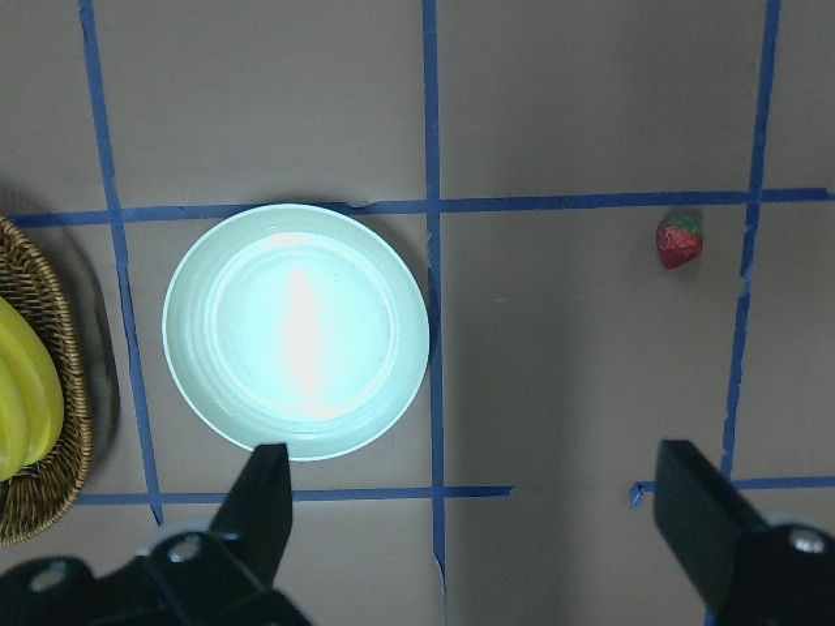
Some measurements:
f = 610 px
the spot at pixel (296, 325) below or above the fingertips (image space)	above
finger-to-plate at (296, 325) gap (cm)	32.9
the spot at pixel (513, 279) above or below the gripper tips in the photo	above
